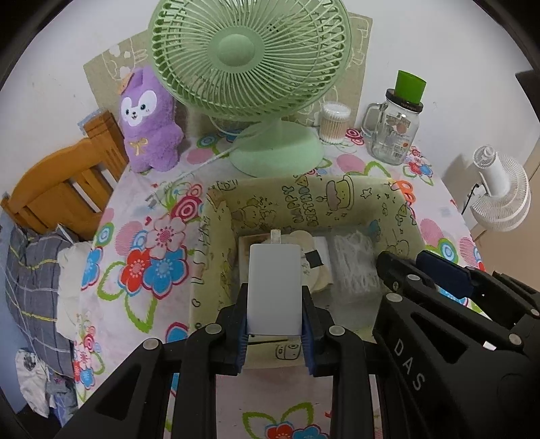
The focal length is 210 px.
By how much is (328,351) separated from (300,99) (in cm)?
23.9

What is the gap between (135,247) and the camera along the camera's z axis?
268 mm

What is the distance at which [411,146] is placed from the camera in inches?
15.21

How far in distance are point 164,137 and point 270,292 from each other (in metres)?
0.35

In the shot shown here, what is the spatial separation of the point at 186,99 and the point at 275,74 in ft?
0.38

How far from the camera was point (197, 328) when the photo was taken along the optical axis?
0.405ft

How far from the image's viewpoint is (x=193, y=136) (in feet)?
1.35

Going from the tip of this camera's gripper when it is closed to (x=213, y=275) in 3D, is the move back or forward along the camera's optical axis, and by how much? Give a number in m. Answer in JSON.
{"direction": "forward", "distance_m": 0.033}

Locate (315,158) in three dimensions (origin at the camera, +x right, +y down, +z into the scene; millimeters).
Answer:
(74, -135, 337)

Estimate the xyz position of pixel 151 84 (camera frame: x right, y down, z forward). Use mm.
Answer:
(-214, -268, 246)

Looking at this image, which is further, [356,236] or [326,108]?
[326,108]

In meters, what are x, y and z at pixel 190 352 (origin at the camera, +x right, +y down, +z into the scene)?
(-0.029, 0.041, 0.061)

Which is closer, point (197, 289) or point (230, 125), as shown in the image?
point (197, 289)

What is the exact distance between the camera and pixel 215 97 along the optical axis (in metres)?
0.18

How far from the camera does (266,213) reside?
221 millimetres

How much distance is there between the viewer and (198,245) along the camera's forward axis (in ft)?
0.51

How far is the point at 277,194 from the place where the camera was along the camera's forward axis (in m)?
0.20

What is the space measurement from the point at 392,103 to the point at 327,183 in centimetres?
23.3

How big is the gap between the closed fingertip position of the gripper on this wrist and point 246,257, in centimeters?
9.8

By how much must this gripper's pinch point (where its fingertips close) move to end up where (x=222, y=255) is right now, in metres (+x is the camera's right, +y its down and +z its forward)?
(-0.047, -0.016, 0.061)

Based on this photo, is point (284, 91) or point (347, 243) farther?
point (347, 243)

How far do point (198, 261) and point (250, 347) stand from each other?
0.07 meters

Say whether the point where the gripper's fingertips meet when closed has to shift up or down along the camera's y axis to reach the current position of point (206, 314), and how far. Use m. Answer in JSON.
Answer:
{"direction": "down", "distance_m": 0.021}

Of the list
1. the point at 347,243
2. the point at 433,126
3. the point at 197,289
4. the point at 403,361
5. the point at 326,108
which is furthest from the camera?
the point at 433,126

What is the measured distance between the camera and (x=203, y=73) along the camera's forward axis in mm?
150

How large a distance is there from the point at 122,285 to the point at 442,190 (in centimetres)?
59.5

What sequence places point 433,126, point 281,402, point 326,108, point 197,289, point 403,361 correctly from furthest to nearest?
point 433,126 > point 326,108 > point 281,402 > point 197,289 > point 403,361
